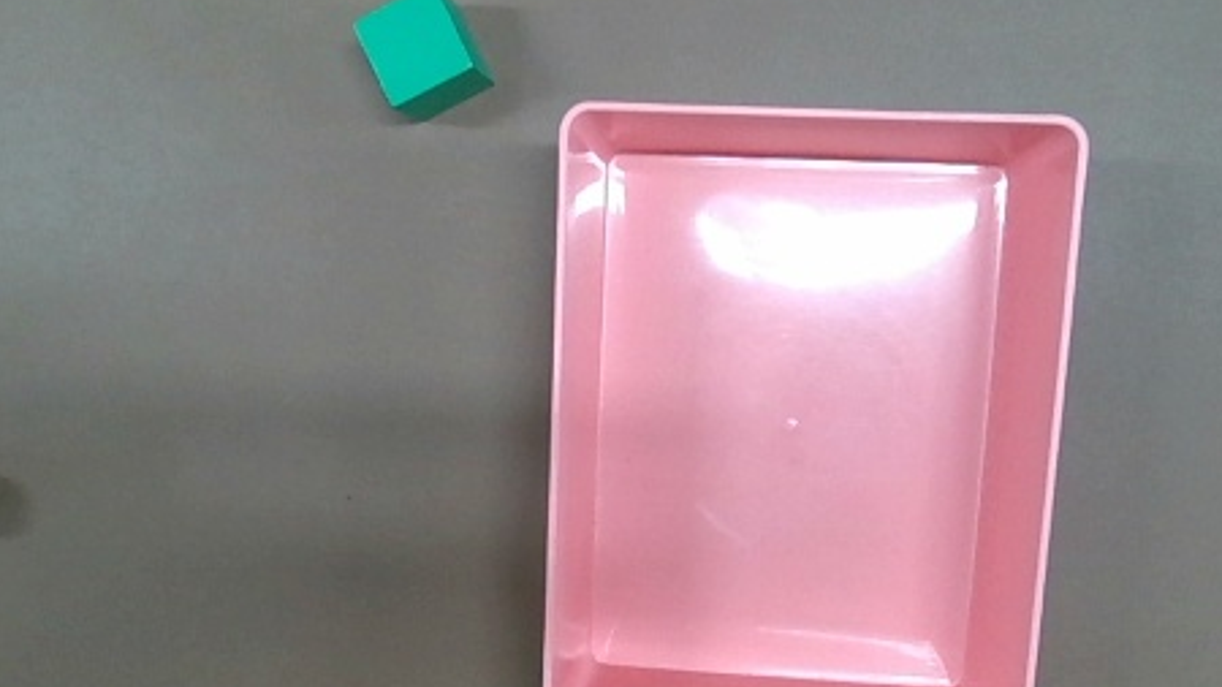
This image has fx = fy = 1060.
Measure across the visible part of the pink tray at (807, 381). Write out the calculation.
True span: about 24.3 cm
Edges: (556, 434), (1056, 450)
Span in the image = sqrt((1056 - 556)^2 + (450 - 434)^2) = 500 px
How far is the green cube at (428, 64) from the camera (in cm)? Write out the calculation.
True span: about 5.8 cm
Edges: (397, 2), (449, 106)
Span in the image = sqrt((449 - 397)^2 + (106 - 2)^2) = 116 px
Depth = focal length * true span / span in the image = 1060 * 5.8 / 116 = 53.0 cm
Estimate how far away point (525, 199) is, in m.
0.594
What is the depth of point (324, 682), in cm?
65.0
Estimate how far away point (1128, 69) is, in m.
0.553
